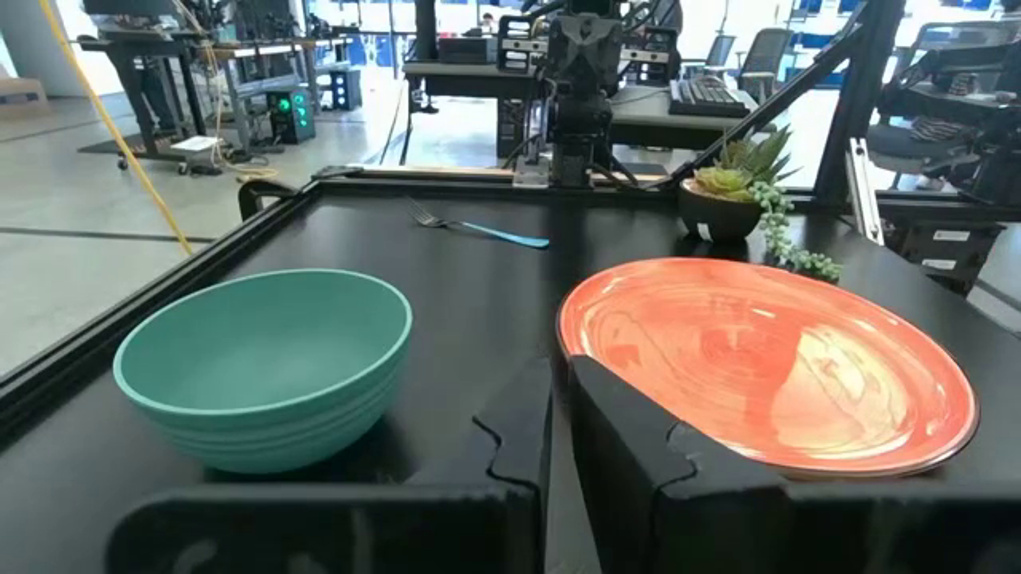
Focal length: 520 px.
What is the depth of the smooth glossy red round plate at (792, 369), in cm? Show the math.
Physical size ≈ 26.1 cm
Opposite edges: (599, 274), (954, 452)
Apparent size = √((954 - 599)² + (452 - 274)²) = 397 px
Depth = focal length · physical size / apparent size = 520 · 26.1 / 397 = 34.2 cm
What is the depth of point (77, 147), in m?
4.351
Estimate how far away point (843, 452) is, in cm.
27.9
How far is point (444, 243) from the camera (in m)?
0.579
